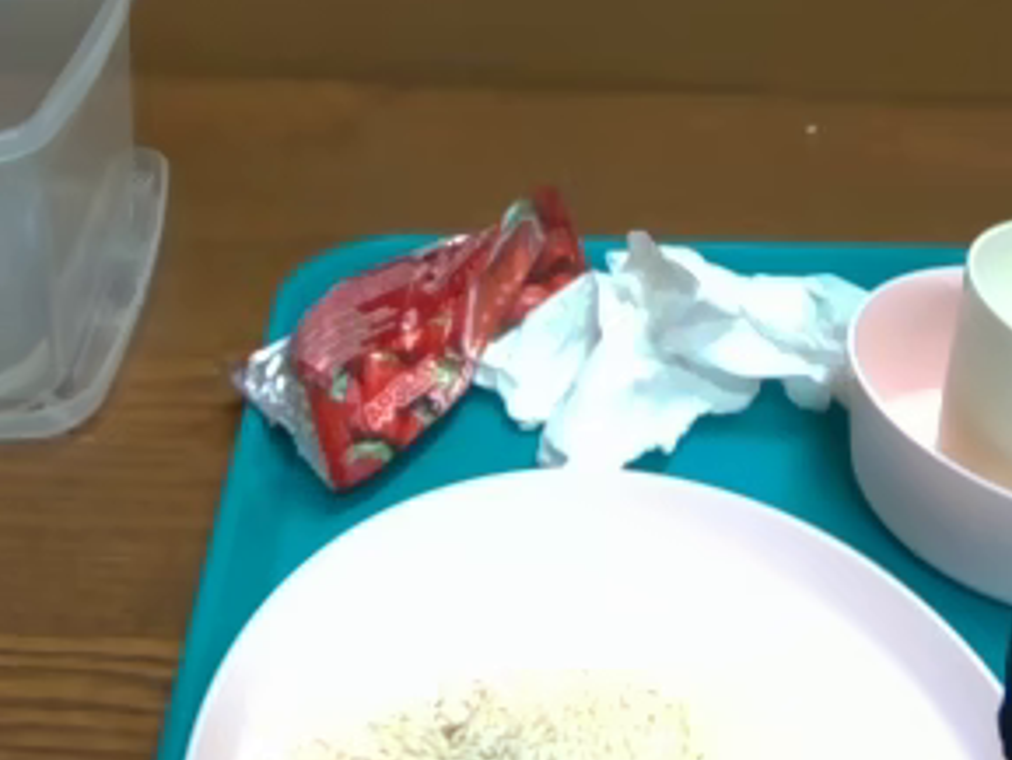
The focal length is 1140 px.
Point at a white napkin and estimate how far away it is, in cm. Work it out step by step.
Position in the image: (649, 351)
Edges: (639, 231), (694, 420)
Size in pixels = sqrt((694 - 639)^2 + (420 - 231)^2) = 197 px
True size ≈ 6.7 cm
Depth = focal length * true size / size in pixels = 1140 * 6.7 / 197 = 38.8 cm
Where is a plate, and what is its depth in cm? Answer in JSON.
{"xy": [632, 572], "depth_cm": 30.4}
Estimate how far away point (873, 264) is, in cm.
43.9
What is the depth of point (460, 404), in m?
0.38
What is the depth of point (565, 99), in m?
0.60
